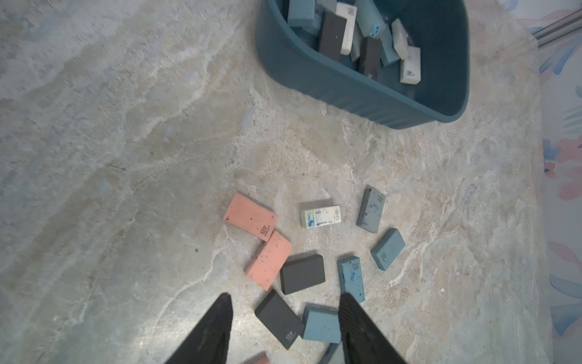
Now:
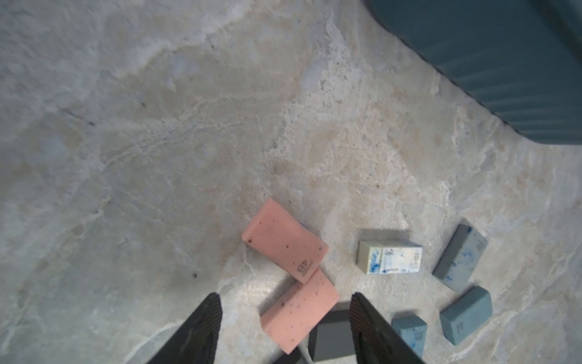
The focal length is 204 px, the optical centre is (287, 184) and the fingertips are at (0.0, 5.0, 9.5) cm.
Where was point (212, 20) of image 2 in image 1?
[184, 101]
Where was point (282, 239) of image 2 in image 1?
[247, 214]
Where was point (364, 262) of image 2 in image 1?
[304, 222]
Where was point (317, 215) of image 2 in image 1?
[268, 199]
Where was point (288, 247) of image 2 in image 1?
[252, 219]
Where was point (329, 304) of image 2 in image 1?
[287, 252]
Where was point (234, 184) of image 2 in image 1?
[211, 189]
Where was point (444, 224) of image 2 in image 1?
[355, 190]
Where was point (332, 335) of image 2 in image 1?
[294, 273]
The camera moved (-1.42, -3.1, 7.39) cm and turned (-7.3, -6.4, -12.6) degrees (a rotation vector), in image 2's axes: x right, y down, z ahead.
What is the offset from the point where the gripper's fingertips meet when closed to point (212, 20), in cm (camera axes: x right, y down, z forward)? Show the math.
Same point in image 1: (184, 101)
Lens distortion: small
Corrected for the turn = (184, 101) rotated by (7.3, 6.4, 12.6) degrees = (229, 55)
Parallax in y = 55 - 20 = 35 px
Pixels from centre = 55 - 184 = -129 px
Depth = (focal length * move down - pixels from centre * move ahead) / parallax = (204 * (-3.1) - (-129) * 7.39) / 35 = (-632.4 - (-953.31)) / 35 = 320.91 / 35 = 9.2 cm
Right of the camera ≈ -3.4 cm
Down from the camera ≈ -6.9 cm
From the fingertips = (right, down, depth) - fingertips = (-3.4, -6.9, 9.2) - (0.0, 5.0, 9.5) = (-3.4, -11.9, -0.3) cm
Would closing now pinch that exact spot? no
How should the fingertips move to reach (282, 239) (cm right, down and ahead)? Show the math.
Same point in image 1: (247, 214)
Lens distortion: small
Corrected for the turn = (247, 214) rotated by (7.3, 6.4, 12.6) degrees = (268, 181)
Parallax in y = 181 - 239 = -58 px
Pixels from centre = 181 - 184 = -3 px
Depth = (focal length * move down - pixels from centre * move ahead) / parallax = (204 * (-3.1) - (-3) * 7.39) / (-58) = (-632.4 - (-22.17)) / (-58) = -610.23 / (-58) = 10.5 cm
Right of the camera ≈ -0.3 cm
Down from the camera ≈ 2.6 cm
From the fingertips = (right, down, depth) - fingertips = (-0.3, 2.6, 10.5) - (0.0, 5.0, 9.5) = (-0.3, -2.4, 1.0) cm
Would closing now pinch that exact spot? no
